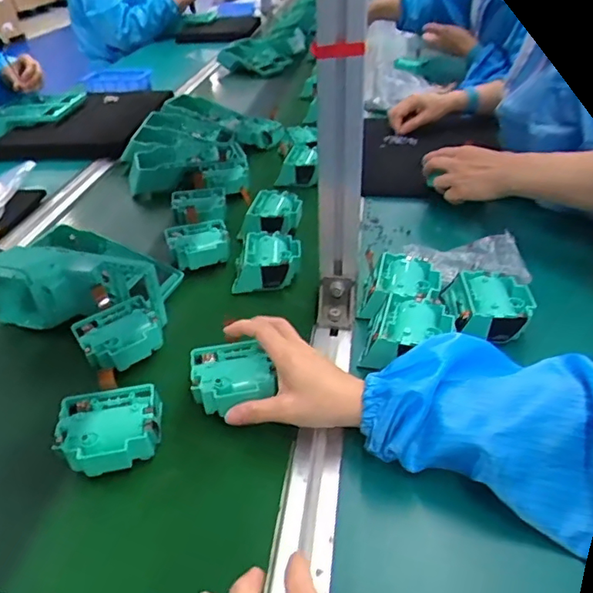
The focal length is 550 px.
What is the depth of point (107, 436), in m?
0.420
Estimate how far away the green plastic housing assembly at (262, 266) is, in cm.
63.6
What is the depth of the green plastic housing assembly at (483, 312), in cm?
53.7
